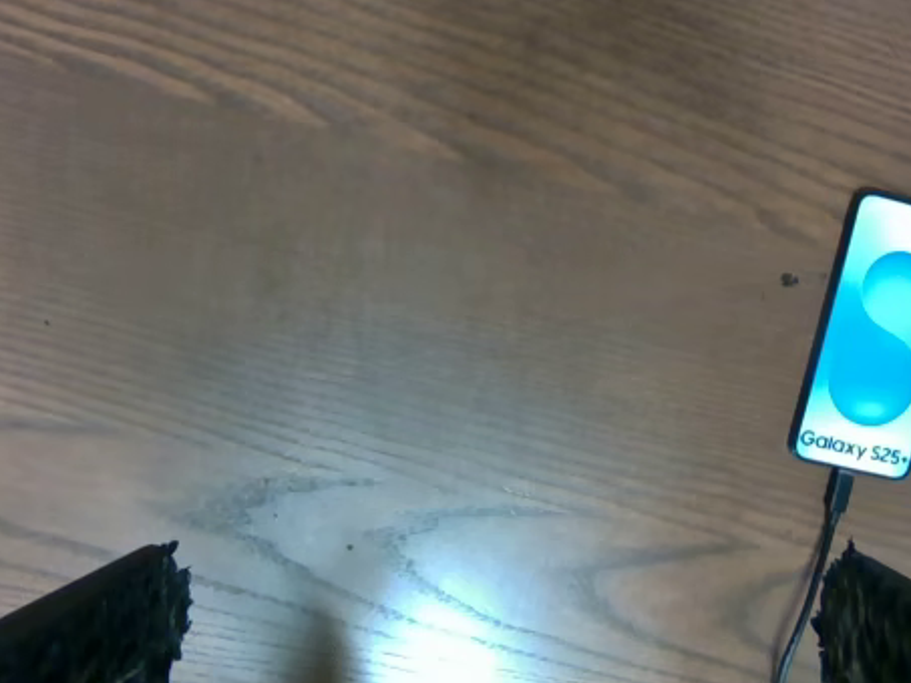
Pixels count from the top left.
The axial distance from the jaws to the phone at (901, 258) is 29 centimetres.
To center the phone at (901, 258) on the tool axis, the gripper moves 23 centimetres to the right and 4 centimetres down.
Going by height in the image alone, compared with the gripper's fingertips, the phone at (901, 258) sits higher.
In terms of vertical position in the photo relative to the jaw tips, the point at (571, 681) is further down.
